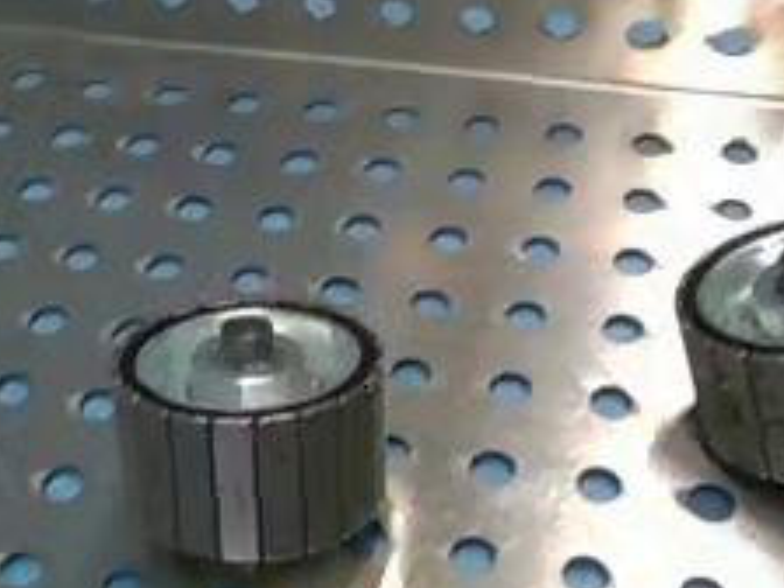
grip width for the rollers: 4.0 cm
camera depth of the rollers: 20.1 cm
